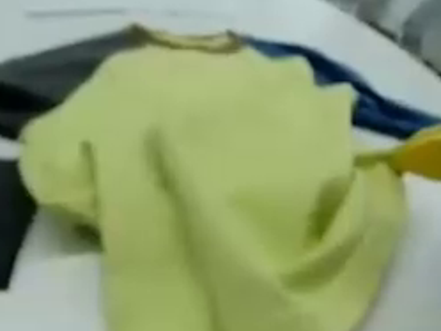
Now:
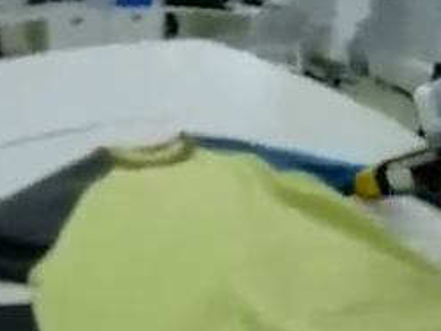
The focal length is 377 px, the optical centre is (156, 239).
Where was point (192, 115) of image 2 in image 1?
[242, 22]
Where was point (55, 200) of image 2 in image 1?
[74, 64]
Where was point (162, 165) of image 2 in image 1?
[202, 51]
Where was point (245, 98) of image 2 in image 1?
[300, 22]
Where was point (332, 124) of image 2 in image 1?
[389, 68]
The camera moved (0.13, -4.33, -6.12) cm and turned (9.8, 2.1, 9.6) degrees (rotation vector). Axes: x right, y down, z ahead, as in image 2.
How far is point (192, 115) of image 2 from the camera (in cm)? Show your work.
Match in image 1: (242, 22)
Lens distortion: too large to triangulate
Estimated depth: about 57.1 cm
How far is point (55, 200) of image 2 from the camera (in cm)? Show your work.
Match in image 1: (74, 64)
Lens distortion: too large to triangulate
Estimated depth: about 36.7 cm
